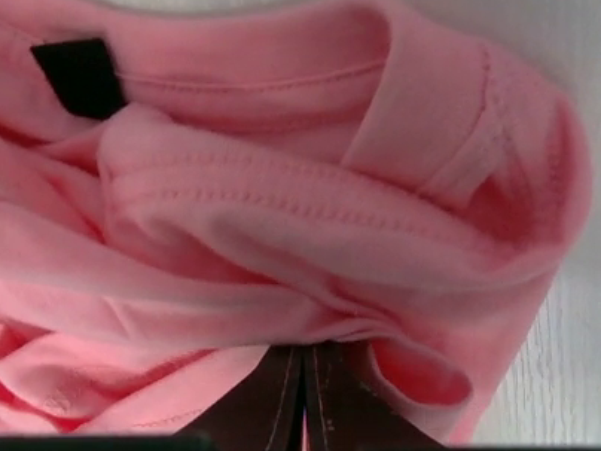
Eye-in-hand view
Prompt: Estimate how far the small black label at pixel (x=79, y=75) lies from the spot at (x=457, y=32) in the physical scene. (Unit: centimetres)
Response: That's roughly 7.7 centimetres.

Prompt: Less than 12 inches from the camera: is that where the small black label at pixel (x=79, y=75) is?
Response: Yes

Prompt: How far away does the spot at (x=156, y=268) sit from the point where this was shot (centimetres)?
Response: Approximately 12.2 centimetres.

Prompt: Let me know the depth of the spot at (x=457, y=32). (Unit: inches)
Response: 3.8 inches from the camera.

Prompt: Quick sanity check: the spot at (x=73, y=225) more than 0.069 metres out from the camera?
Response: Yes

